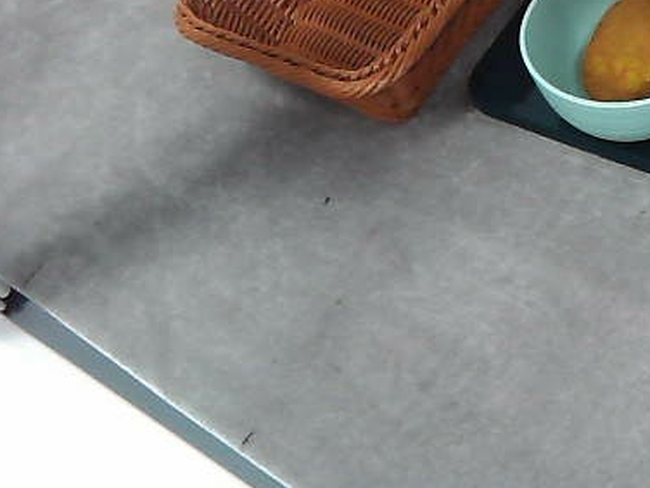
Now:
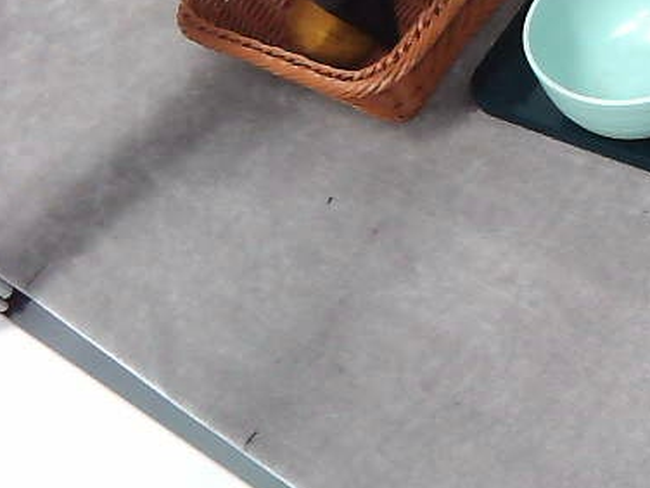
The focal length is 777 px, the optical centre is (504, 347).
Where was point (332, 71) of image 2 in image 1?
[330, 71]
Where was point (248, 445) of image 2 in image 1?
[244, 445]
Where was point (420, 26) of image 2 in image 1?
[418, 27]
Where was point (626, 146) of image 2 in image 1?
[623, 147]
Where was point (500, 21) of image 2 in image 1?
[498, 22]
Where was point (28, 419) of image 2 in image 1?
[25, 419]
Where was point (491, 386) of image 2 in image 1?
[488, 387]
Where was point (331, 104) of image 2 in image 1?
[329, 104]
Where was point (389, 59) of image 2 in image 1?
[387, 60]
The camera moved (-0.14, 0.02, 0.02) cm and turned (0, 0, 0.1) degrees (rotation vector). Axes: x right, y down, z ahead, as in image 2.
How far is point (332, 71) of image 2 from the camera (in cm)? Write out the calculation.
Same point in image 1: (330, 71)
Lens distortion: small
With the camera's turn undone = (330, 71) rotated by (0, 0, -0.1) degrees = (330, 71)
Shift in x = 330 - 332 = -2 px, too small to triangulate
Estimated depth ≈ 44.3 cm
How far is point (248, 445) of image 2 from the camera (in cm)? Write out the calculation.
Same point in image 1: (244, 445)
Lens distortion: small
With the camera's turn undone = (244, 445) rotated by (0, 0, -0.1) degrees = (244, 445)
Shift in x = 244 - 248 = -4 px, too small to triangulate
Estimated depth ≈ 42.2 cm
